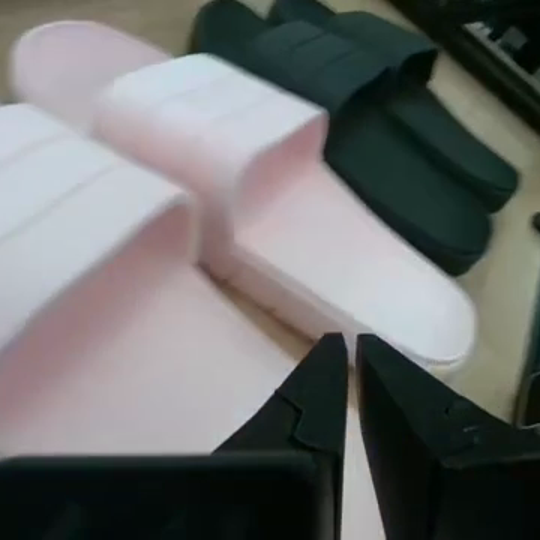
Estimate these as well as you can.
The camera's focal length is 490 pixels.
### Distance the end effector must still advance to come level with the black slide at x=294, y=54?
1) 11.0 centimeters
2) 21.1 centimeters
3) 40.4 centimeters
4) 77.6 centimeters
2

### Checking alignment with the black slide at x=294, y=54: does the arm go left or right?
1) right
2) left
2

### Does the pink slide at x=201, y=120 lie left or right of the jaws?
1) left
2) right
1

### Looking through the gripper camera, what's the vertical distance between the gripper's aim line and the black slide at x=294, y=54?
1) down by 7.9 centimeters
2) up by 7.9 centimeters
2

